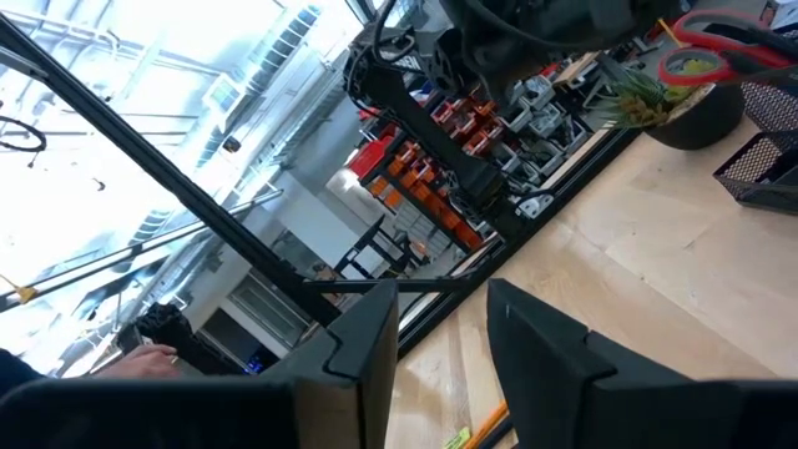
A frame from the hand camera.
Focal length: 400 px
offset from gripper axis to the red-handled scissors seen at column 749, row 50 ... right by 10.5 inches, up by 3.0 inches
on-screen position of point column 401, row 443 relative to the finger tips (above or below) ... below
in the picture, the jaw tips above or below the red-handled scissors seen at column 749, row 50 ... below
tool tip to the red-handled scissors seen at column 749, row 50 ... 14.7 inches
